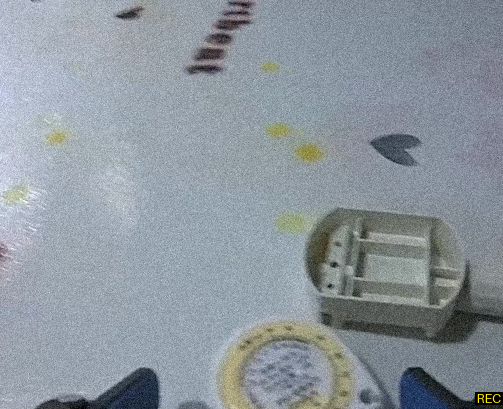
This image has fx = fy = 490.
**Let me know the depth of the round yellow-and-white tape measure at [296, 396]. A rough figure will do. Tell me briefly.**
About 147 mm.

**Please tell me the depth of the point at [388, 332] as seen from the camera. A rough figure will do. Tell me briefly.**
Maybe 179 mm.

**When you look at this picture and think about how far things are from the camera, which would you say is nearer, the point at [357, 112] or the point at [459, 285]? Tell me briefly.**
Looks like the point at [459, 285].

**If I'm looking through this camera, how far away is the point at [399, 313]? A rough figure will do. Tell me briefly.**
Looks like 166 mm.

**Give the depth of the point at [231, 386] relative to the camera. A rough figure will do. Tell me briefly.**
About 151 mm from the camera.

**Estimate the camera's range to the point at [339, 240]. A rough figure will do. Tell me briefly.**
Estimated at 193 mm.

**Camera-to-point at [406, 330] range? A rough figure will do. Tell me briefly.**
Somewhere near 179 mm.

